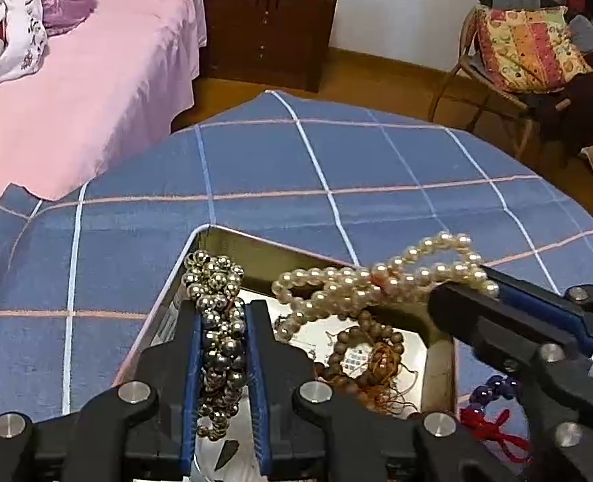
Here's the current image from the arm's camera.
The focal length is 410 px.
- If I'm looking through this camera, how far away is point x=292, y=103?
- 38.2 cm
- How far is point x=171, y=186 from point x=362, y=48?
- 195.5 cm
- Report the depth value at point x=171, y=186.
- 27.6 cm
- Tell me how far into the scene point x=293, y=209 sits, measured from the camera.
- 29.2 cm
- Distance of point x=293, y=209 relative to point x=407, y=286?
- 16.3 cm
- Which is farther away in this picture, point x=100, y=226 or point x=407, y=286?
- Point x=100, y=226
